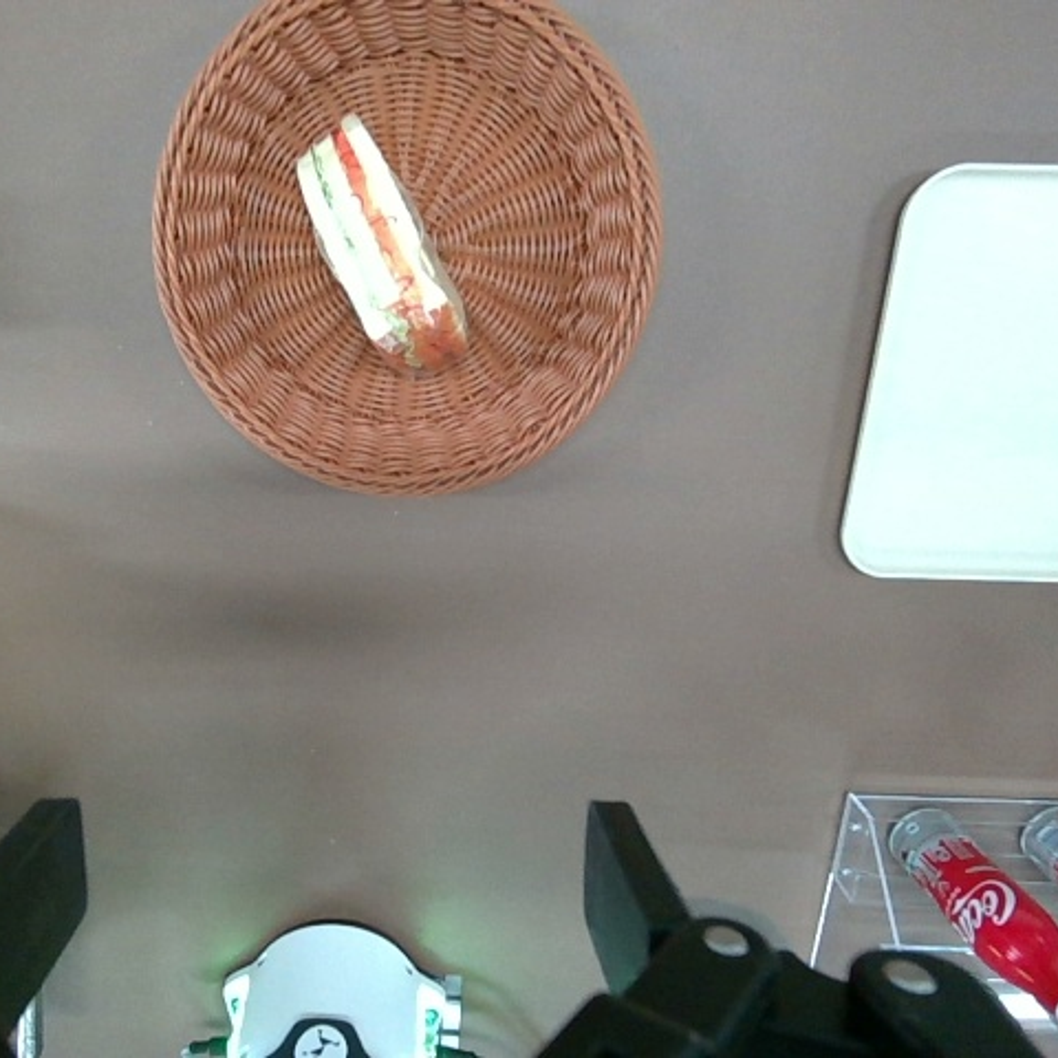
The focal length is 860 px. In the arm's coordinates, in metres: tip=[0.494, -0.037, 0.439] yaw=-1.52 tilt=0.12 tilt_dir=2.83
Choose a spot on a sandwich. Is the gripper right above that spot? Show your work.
Sandwich: pixel (382, 243)
Where the gripper would land: (409, 444)
Gap right in the image ~ -0.011 m
Gap up in the image ~ 0.121 m
Image right, in the arm's axes = (cos(yaw), sin(yaw)) = (cos(-1.52), sin(-1.52)) = (0.051, -0.999)
Image up, in the arm's axes = (-sin(yaw), cos(yaw)) = (0.999, 0.051)
Move = gap right * image right + gap up * image up = -0.011 * (0.051, -0.999) + 0.121 * (0.999, 0.051) = (0.120, 0.017) m
New position = tip + move = (0.494, -0.037) + (0.120, 0.017) = (0.614, -0.020) m
Length of the move = sqrt(0.120**2 + 0.017**2) = 0.121 m
Lined up (within 0.02 m)? 0.121 >= 0.02, so no
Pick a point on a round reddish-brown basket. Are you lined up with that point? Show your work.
Round reddish-brown basket: pixel (530, 331)
Where the gripper would land: (409, 444)
Gap right in the image ~ 0.078 m
Gap up in the image ~ 0.071 m
Image right, in the arm's axes = (cos(yaw), sin(yaw)) = (cos(-1.52), sin(-1.52)) = (0.051, -0.999)
Image up, in the arm's axes = (-sin(yaw), cos(yaw)) = (0.999, 0.051)
Move = gap right * image right + gap up * image up = 0.078 * (0.051, -0.999) + 0.071 * (0.999, 0.051) = (0.075, -0.074) m
New position = tip + move = (0.494, -0.037) + (0.075, -0.074) = (0.569, -0.111) m
Length of the move = sqrt(0.075**2 + (-0.074)**2) = 0.105 m
Lined up (within 0.02 m)? 0.105 >= 0.02, so no
